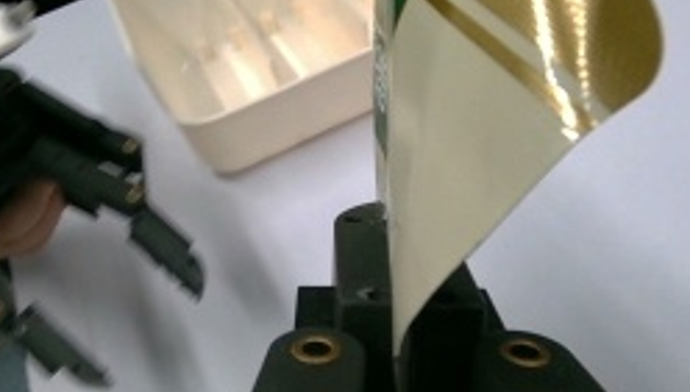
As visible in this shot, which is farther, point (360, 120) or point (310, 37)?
point (310, 37)

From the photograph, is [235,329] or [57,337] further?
[235,329]

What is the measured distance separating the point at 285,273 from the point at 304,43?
19.2 centimetres

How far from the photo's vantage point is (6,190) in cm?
24.8

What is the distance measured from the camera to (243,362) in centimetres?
27.5

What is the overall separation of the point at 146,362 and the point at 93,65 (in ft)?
0.910

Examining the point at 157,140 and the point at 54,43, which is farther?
the point at 54,43

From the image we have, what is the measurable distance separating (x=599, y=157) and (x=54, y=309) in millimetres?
298

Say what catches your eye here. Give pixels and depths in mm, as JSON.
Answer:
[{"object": "tray", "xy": [279, 26], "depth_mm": 440}]

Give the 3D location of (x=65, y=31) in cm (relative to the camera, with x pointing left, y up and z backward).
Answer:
(23.9, 14.1, -51.0)

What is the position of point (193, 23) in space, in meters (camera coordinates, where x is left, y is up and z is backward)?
(0.105, 0.120, -0.417)

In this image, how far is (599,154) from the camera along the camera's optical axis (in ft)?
1.042

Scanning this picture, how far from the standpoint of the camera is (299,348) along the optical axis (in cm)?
7.1

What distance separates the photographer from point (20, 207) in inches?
10.69

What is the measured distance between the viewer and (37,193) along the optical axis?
275 mm

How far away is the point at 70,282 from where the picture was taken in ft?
1.073

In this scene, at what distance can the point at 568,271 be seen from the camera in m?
0.275

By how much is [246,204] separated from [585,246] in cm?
17.8
